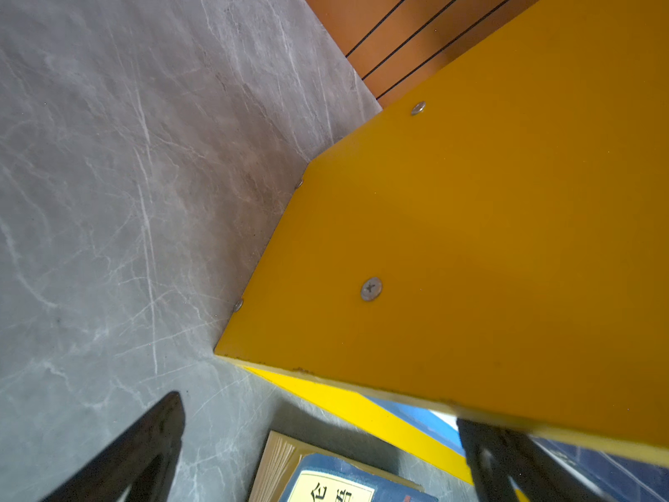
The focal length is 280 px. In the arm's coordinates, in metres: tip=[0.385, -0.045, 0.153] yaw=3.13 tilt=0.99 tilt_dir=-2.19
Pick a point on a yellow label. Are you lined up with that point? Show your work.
Yellow label: at (320, 480)
Spot straight below the gripper: (186, 373)
Offset right in the picture ≈ 0.099 m
Offset up in the picture ≈ -0.077 m
Picture right, in the arm's axes = (cos(yaw), sin(yaw)) = (cos(3.13), sin(3.13)) = (-1.000, 0.012)
Picture up, in the arm's axes = (-sin(yaw), cos(yaw)) = (-0.012, -1.000)
Move = offset right × picture right + offset up × picture up = 0.099 × (-1.000, 0.012) + (-0.077) × (-0.012, -1.000) = (-0.098, 0.078) m
Goal = tip + move = (0.385, -0.045) + (-0.098, 0.078) = (0.287, 0.033) m
Length of the move = √((-0.098)² + 0.078²) = 0.125 m
Lined up (within 0.02 m)? 0.125 ≥ 0.02, so no
